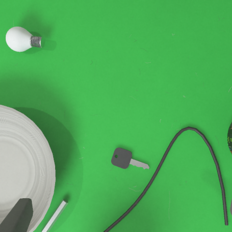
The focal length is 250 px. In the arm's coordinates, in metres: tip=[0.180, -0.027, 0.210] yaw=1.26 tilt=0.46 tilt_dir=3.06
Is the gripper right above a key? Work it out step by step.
Key: at (125, 159)
Spot straight below the gripper: (136, 166)
Error right in the image ≈ -0.013 m
Error up in the image ≈ 0.008 m
Image right, in the arm's axes = (cos(yaw), sin(yaw)) = (cos(1.26), sin(1.26)) = (0.306, 0.952)
Image up, in the arm's axes = (-sin(yaw), cos(yaw)) = (-0.952, 0.306)
Move = error right · image right + error up · image up = -0.013 · (0.306, 0.952) + 0.008 · (-0.952, 0.306) = (-0.012, -0.010) m
New position = tip + move = (0.180, -0.027) + (-0.012, -0.010) = (0.168, -0.037) m
Length of the move = √((-0.012)² + (-0.010)²) = 0.016 m
Lined up (within 0.02 m)? 0.016 < 0.02, so yes
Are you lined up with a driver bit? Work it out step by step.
Driver bit: at (55, 215)
Spot straight below the gripper: (136, 166)
Error right in the image ≈ -0.098 m
Error up in the image ≈ -0.058 m
Image right, in the arm's axes = (cos(yaw), sin(yaw)) = (cos(1.26), sin(1.26)) = (0.306, 0.952)
Image up, in the arm's axes = (-sin(yaw), cos(yaw)) = (-0.952, 0.306)
Move = error right · image right + error up · image up = -0.098 · (0.306, 0.952) + (-0.058) · (-0.952, 0.306) = (0.025, -0.111) m
New position = tip + move = (0.180, -0.027) + (0.025, -0.111) = (0.205, -0.138) m
Length of the move = √(0.025² + (-0.111)²) = 0.114 m
Lined up (within 0.02 m)? 0.114 ≥ 0.02, so no
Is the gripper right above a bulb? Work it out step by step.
Bulb: at (22, 39)
Spot straight below the gripper: (136, 166)
Error right in the image ≈ -0.136 m
Error up in the image ≈ 0.154 m
Image right, in the arm's axes = (cos(yaw), sin(yaw)) = (cos(1.26), sin(1.26)) = (0.306, 0.952)
Image up, in the arm's axes = (-sin(yaw), cos(yaw)) = (-0.952, 0.306)
Move = error right · image right + error up · image up = -0.136 · (0.306, 0.952) + 0.154 · (-0.952, 0.306) = (-0.188, -0.082) m
New position = tip + move = (0.180, -0.027) + (-0.188, -0.082) = (-0.008, -0.109) m
Length of the move = √((-0.188)² + (-0.082)²) = 0.205 m
Lined up (within 0.02 m)? 0.205 ≥ 0.02, so no
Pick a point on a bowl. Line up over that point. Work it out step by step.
Bowl: at (2, 167)
Spot straight below the gripper: (136, 166)
Error right in the image ≈ -0.168 m
Error up in the image ≈ -0.001 m
Image right, in the arm's axes = (cos(yaw), sin(yaw)) = (cos(1.26), sin(1.26)) = (0.306, 0.952)
Image up, in the arm's axes = (-sin(yaw), cos(yaw)) = (-0.952, 0.306)
Move = error right · image right + error up · image up = -0.168 · (0.306, 0.952) + (-0.001) · (-0.952, 0.306) = (-0.050, -0.160) m
New position = tip + move = (0.180, -0.027) + (-0.050, -0.160) = (0.130, -0.187) m
Length of the move = √((-0.050)² + (-0.160)²) = 0.168 m
Already lined up (within 0.02 m)? 0.168 ≥ 0.02, so no
